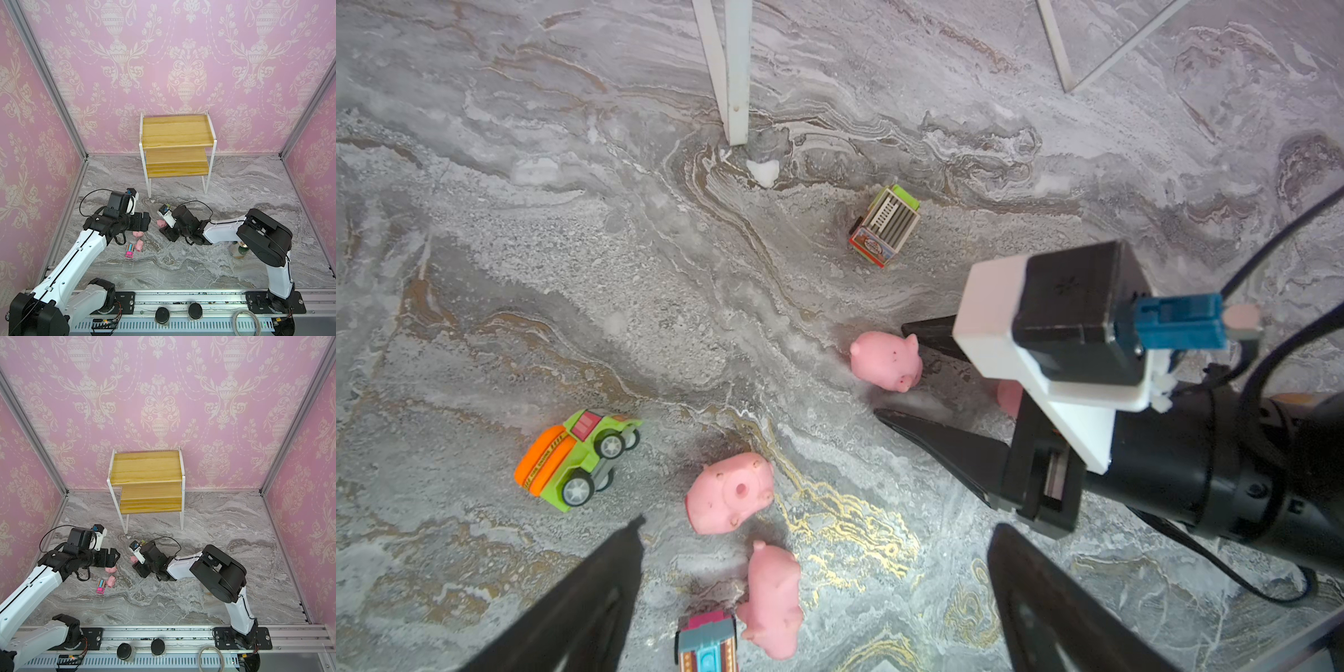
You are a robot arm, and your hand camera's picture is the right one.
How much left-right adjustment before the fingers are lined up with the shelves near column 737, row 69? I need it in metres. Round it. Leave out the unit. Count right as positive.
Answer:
-0.04
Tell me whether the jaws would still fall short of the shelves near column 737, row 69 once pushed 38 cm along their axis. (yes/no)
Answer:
no
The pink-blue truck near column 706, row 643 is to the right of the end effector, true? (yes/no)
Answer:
no
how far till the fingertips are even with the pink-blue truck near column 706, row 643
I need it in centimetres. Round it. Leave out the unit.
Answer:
3
